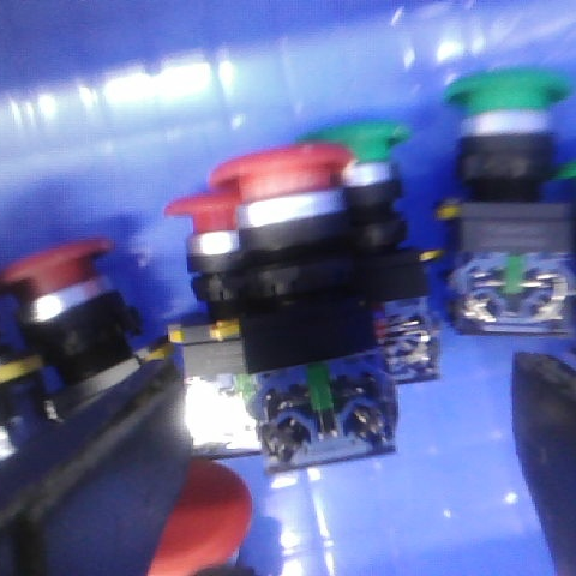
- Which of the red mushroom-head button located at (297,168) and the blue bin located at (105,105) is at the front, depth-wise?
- the red mushroom-head button
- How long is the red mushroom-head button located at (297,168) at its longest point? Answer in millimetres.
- 37 mm
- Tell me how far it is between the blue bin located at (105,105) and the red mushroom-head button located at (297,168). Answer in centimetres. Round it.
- 9 cm
